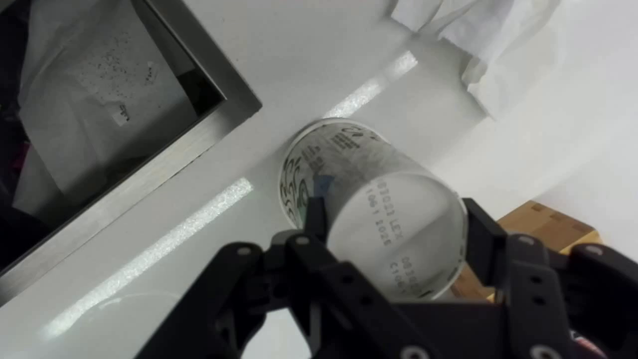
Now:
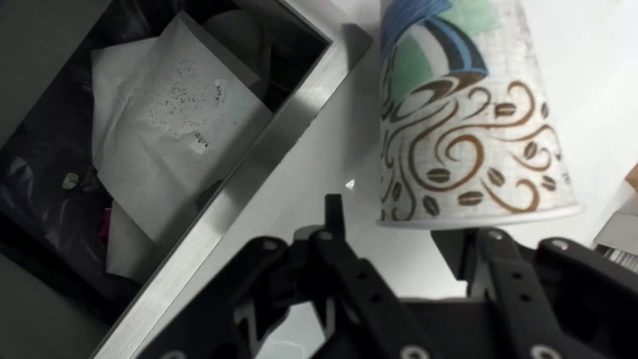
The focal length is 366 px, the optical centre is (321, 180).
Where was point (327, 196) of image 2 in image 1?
moved
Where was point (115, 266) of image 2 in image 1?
[21, 202]
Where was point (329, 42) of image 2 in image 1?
[223, 99]
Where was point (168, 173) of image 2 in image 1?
[86, 135]
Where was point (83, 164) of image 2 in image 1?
[7, 94]
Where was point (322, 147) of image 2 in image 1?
[199, 181]
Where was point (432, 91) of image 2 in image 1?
moved
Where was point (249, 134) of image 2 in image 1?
[169, 121]
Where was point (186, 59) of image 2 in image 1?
[125, 31]
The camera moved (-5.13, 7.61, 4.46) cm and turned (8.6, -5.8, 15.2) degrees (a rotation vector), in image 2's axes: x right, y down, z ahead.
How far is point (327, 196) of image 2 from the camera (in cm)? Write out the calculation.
In image 1: it moved, so can't triangulate
Estimated depth: about 16.1 cm
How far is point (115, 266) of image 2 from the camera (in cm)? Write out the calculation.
In image 1: (21, 202)
Lens distortion: small
Without the rotation = (21, 202) rotated by (-8.6, 5.8, -15.2) degrees = (91, 325)
Shift in y = 325 - 266 = 59 px
Pixels from centre = 325 - 180 = 145 px
Depth = (focal length * move down - pixels from centre * move ahead) / shift = (366 * 7.61 - 145 * 4.46) / 59 = (2785.26 - 646.7) / 59 = 2138.56 / 59 = 36.2 cm
